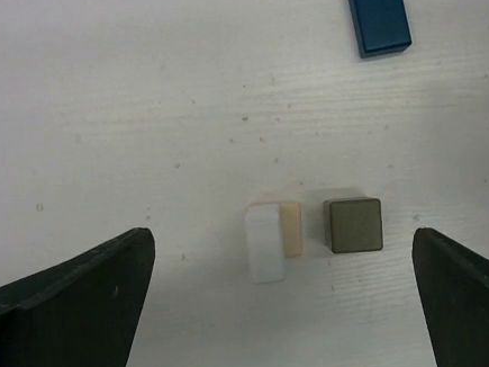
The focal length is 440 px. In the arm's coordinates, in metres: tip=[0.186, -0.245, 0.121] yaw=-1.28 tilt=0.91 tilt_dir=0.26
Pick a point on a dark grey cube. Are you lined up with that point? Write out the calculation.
Dark grey cube: at (352, 226)
Spot straight below the gripper: (279, 250)
Error right in the picture ~ 0.041 m
Error up in the picture ~ 0.010 m
Picture right, in the arm's axes = (cos(yaw), sin(yaw)) = (cos(-1.28), sin(-1.28)) = (0.287, -0.958)
Picture up, in the arm's axes = (-sin(yaw), cos(yaw)) = (0.958, 0.287)
Move = error right * picture right + error up * picture up = 0.041 * (0.287, -0.958) + 0.010 * (0.958, 0.287) = (0.021, -0.036) m
New position = tip + move = (0.186, -0.245) + (0.021, -0.036) = (0.207, -0.281) m
Length of the move = sqrt(0.021**2 + (-0.036)**2) = 0.042 m
Lined up (within 0.02 m)? 0.042 >= 0.02, so no
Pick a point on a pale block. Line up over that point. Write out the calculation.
Pale block: at (264, 241)
Spot straight below the gripper: (279, 250)
Error right in the picture ~ -0.006 m
Error up in the picture ~ 0.005 m
Picture right, in the arm's axes = (cos(yaw), sin(yaw)) = (cos(-1.28), sin(-1.28)) = (0.287, -0.958)
Picture up, in the arm's axes = (-sin(yaw), cos(yaw)) = (0.958, 0.287)
Move = error right * picture right + error up * picture up = -0.006 * (0.287, -0.958) + 0.005 * (0.958, 0.287) = (0.003, 0.007) m
New position = tip + move = (0.186, -0.245) + (0.003, 0.007) = (0.189, -0.238) m
Length of the move = sqrt(0.003**2 + 0.007**2) = 0.008 m
Lined up already (within 0.02 m)? 0.008 < 0.02, so yes
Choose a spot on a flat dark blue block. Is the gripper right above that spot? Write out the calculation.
Flat dark blue block: at (374, 0)
Spot straight below the gripper: (279, 250)
Error right in the picture ~ 0.057 m
Error up in the picture ~ 0.144 m
Picture right, in the arm's axes = (cos(yaw), sin(yaw)) = (cos(-1.28), sin(-1.28)) = (0.287, -0.958)
Picture up, in the arm's axes = (-sin(yaw), cos(yaw)) = (0.958, 0.287)
Move = error right * picture right + error up * picture up = 0.057 * (0.287, -0.958) + 0.144 * (0.958, 0.287) = (0.154, -0.013) m
New position = tip + move = (0.186, -0.245) + (0.154, -0.013) = (0.340, -0.258) m
Length of the move = sqrt(0.154**2 + (-0.013)**2) = 0.155 m
Lined up (within 0.02 m)? 0.155 >= 0.02, so no
